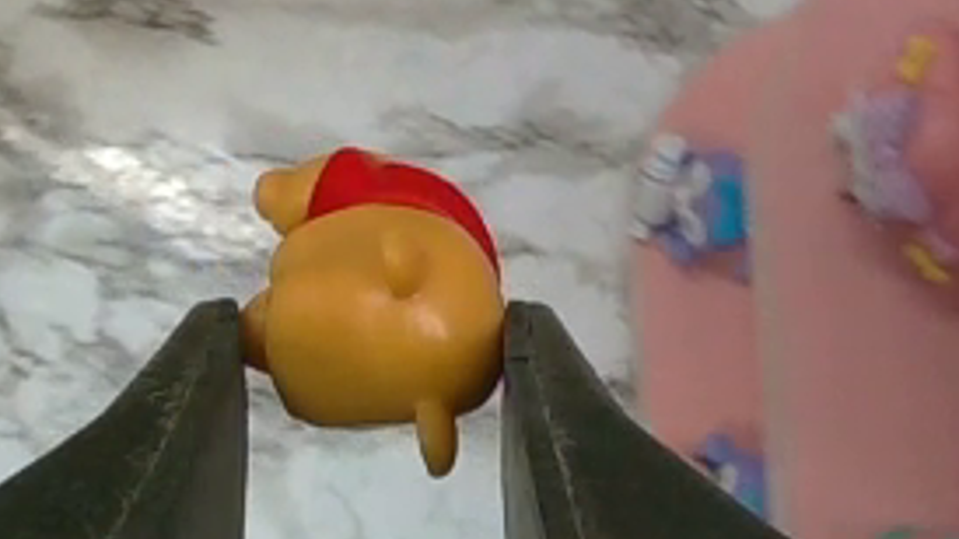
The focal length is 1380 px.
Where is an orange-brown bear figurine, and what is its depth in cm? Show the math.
Position in the image: (376, 323)
Edge pixels: (254, 299), (501, 320)
Size in pixels = √((501 − 254)² + (320 − 299)²) = 248 px
Real size ≈ 2.5 cm
Distance from the camera = focal length × real size / size in pixels = 1380 × 2.5 / 248 = 13.9 cm
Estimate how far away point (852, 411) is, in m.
0.344
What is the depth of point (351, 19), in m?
0.556
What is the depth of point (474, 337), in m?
0.138
